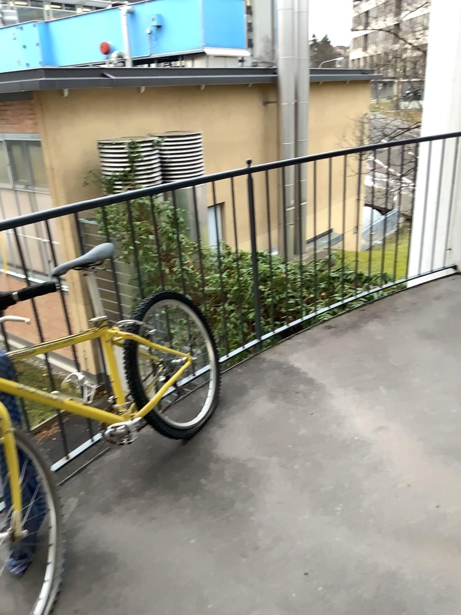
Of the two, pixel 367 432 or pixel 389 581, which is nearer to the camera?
pixel 389 581

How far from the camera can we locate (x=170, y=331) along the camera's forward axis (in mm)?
2314

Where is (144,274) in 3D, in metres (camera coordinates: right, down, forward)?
(-0.37, -0.12, 2.24)

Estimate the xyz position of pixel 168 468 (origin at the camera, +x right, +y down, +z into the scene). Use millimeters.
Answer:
(-242, 659, 2006)

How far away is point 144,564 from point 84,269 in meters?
1.06

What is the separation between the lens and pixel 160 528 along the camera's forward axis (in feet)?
5.67

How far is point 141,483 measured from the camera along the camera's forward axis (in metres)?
1.93

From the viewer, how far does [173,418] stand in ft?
7.46

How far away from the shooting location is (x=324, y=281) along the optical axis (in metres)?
3.25

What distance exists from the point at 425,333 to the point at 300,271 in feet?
2.66

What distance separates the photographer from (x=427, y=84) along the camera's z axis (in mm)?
4066

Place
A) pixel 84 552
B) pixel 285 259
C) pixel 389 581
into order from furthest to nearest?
pixel 285 259, pixel 84 552, pixel 389 581

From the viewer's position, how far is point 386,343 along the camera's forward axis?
2.89 meters

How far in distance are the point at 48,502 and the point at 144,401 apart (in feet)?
1.82

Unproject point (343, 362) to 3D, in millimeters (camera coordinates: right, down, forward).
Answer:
(608, 331, 2723)

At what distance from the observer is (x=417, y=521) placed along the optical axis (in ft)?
5.61

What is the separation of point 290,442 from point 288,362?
0.67 m

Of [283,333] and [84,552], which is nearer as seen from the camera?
[84,552]

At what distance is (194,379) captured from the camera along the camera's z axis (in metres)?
2.42

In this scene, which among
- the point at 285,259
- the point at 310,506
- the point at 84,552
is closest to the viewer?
the point at 84,552

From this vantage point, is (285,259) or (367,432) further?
(285,259)

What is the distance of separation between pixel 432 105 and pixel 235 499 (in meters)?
3.59

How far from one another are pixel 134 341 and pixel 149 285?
1.04 feet
